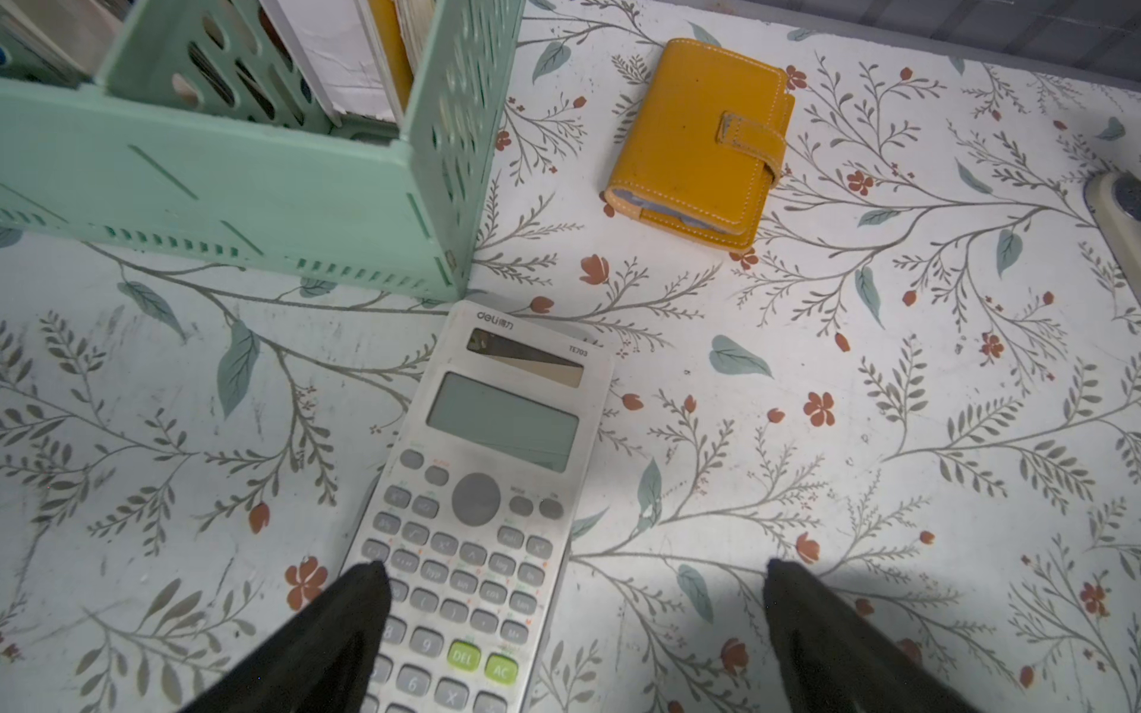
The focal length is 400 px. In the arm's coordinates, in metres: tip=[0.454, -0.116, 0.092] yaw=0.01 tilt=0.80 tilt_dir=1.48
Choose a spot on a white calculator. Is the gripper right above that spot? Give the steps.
White calculator: pixel (481, 494)
Where the gripper would land: (552, 552)
Error right in the image ≈ -0.028 m
Error up in the image ≈ 0.019 m
Image right, in the arm's axes = (cos(yaw), sin(yaw)) = (cos(0.01), sin(0.01)) = (1.000, 0.010)
Image up, in the arm's axes = (-sin(yaw), cos(yaw)) = (-0.010, 1.000)
Move = error right * image right + error up * image up = -0.028 * (1.000, 0.010) + 0.019 * (-0.010, 1.000) = (-0.028, 0.019) m
Target = tip + move = (0.454, -0.116) + (-0.028, 0.019) = (0.426, -0.097) m
Length of the move = sqrt((-0.028)^2 + 0.019^2) = 0.034 m
Lined up (within 0.02 m)? 0.034 >= 0.02, so no
